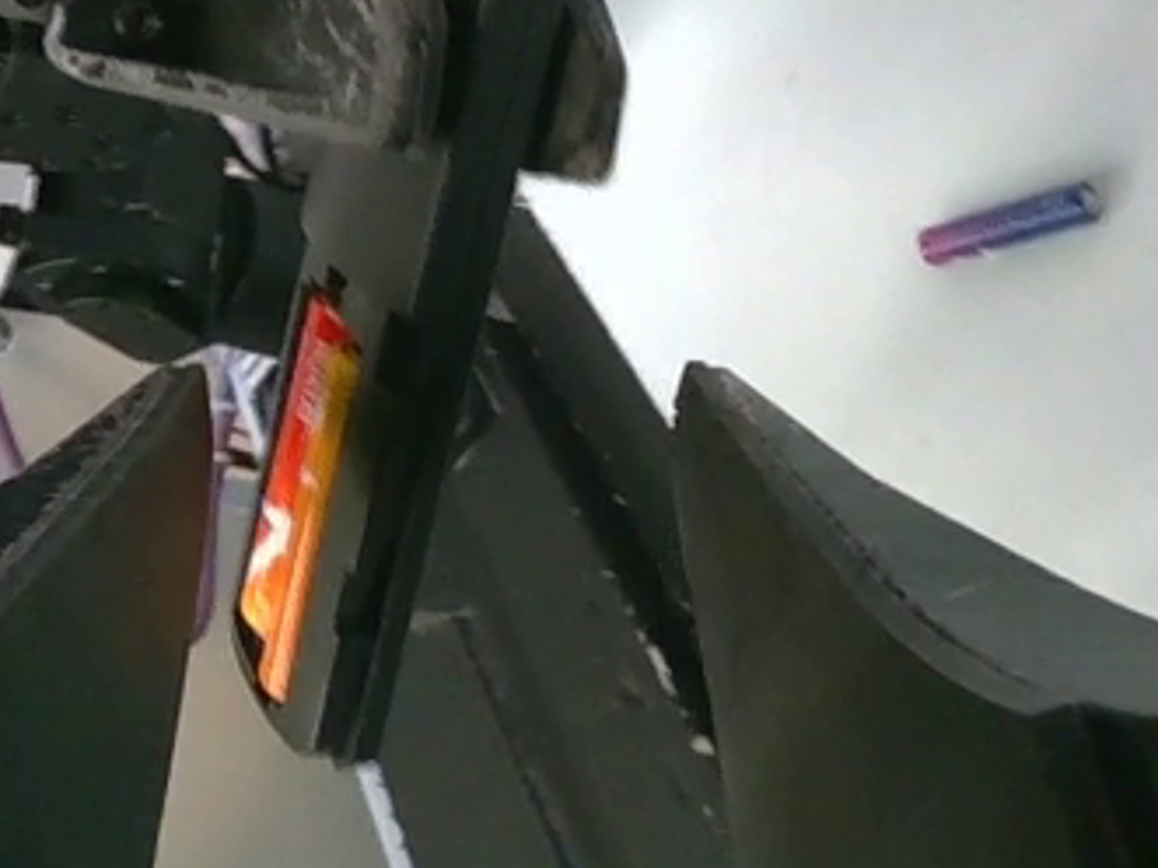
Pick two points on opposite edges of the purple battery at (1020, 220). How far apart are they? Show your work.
Physical size ≈ 4.4 cm
Opposite edges: (922, 248), (1101, 198)
Apparent size = √((1101 − 922)² + (248 − 198)²) = 186 px
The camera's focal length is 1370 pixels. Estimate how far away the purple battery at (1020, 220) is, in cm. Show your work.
Depth = focal length × physical size / apparent size = 1370 × 4.4 / 186 = 32.4 cm
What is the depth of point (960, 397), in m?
0.334
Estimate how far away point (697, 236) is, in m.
0.418
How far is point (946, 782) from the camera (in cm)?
6.7
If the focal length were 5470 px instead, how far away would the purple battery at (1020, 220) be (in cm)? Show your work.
Depth = focal length × physical size / apparent size = 5470 × 4.4 / 186 = 129.4 cm
